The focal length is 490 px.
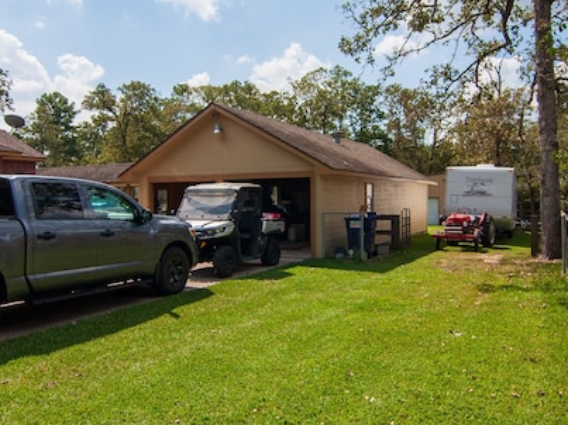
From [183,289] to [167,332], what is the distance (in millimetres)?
2923

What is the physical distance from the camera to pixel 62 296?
6759 mm

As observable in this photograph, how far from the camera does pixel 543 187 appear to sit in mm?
13321

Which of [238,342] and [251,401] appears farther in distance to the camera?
[238,342]

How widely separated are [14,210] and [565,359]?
670cm

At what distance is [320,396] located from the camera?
4.31 meters

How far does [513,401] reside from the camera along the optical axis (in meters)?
4.22

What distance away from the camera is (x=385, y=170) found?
64.5 ft

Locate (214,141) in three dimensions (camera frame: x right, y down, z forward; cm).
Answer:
(-223, -231, 1572)

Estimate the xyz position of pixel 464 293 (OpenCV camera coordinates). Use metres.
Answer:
(3.20, 1.42, 8.77)

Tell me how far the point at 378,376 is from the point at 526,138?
30994 millimetres

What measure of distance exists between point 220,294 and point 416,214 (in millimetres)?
16874

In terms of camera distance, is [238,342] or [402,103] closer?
[238,342]

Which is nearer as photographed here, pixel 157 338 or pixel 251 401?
pixel 251 401

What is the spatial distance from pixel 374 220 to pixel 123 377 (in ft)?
32.9

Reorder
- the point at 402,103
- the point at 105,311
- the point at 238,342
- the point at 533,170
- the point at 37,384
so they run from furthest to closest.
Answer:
the point at 402,103 > the point at 533,170 > the point at 105,311 > the point at 238,342 > the point at 37,384

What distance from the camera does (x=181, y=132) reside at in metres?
15.9

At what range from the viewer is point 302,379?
469cm

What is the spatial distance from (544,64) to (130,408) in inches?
513

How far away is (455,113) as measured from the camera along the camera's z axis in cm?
3515

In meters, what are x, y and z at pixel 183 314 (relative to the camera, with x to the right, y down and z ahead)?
(-1.46, 1.48, 7.25)

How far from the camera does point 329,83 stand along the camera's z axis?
47.3 meters

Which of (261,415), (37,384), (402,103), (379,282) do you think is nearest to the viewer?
(261,415)
